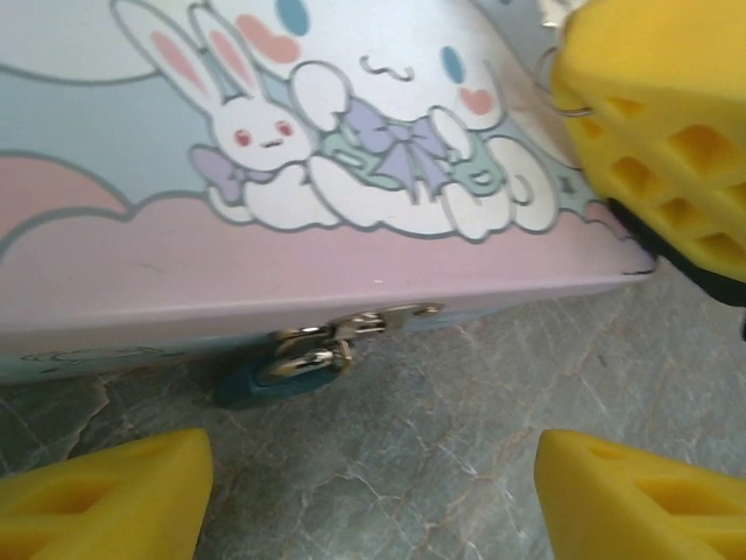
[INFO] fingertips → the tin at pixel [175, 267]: 0.061 metres.
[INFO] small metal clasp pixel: [391, 315]
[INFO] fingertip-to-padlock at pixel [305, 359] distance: 0.024 metres.
